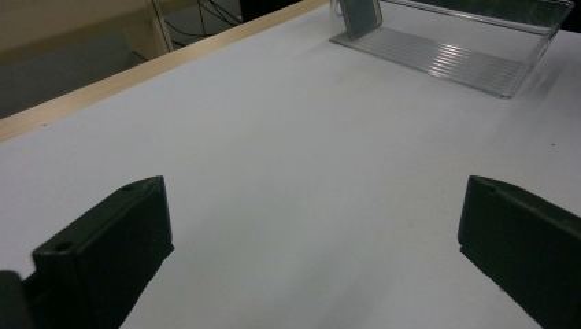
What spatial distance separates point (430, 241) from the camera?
212mm

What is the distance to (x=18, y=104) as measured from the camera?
158.3cm

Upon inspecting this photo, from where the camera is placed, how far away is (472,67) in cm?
36.6

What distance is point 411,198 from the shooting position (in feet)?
0.79

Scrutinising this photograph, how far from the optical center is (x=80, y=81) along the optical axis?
68.76 inches

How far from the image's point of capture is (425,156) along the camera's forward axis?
0.898ft

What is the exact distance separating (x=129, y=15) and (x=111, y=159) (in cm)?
149.9

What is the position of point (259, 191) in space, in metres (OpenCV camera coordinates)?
(-0.026, 0.022, 0.250)

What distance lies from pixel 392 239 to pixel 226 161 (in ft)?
0.52

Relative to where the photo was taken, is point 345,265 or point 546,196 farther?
point 546,196

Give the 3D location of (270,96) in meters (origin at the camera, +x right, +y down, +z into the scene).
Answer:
(-0.024, -0.081, 0.352)

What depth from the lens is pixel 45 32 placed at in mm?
1241

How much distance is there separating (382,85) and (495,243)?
1.021 feet

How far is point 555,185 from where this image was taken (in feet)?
0.81

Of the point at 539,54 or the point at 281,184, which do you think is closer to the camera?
the point at 281,184

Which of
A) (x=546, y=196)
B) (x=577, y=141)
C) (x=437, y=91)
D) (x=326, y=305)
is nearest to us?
(x=326, y=305)

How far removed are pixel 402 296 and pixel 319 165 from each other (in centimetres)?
12.5
